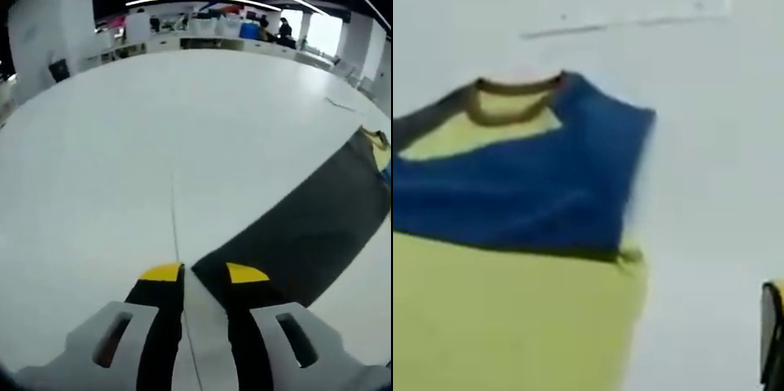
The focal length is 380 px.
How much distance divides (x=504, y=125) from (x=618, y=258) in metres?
0.203

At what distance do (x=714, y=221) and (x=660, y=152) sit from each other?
0.083 meters

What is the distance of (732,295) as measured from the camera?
0.232m

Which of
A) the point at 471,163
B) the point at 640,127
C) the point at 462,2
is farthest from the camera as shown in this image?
the point at 462,2

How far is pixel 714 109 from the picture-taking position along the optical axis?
33.4 cm

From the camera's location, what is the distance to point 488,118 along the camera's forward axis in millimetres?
409

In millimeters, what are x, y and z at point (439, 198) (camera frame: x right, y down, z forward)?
(-140, 6, 345)

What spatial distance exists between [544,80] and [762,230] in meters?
0.300

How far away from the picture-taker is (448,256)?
1.015 ft

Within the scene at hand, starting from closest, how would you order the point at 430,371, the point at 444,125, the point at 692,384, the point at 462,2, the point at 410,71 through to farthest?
the point at 692,384, the point at 430,371, the point at 444,125, the point at 410,71, the point at 462,2

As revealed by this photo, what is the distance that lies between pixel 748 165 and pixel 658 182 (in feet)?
0.245

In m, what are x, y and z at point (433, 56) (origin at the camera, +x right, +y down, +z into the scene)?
(-0.257, -0.223, 0.568)

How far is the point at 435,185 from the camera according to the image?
0.355 metres

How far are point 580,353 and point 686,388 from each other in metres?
0.071

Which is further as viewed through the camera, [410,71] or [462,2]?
[462,2]

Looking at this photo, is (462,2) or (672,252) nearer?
(672,252)

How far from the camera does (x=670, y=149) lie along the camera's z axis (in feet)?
1.052

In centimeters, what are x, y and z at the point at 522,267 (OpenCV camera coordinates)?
(-4.9, 5.5, 28.7)

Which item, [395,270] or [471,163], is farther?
[471,163]

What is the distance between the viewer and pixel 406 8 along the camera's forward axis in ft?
2.675

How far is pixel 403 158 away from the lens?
0.402 metres

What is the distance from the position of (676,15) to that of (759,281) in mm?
361

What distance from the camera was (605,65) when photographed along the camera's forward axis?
1.378 ft
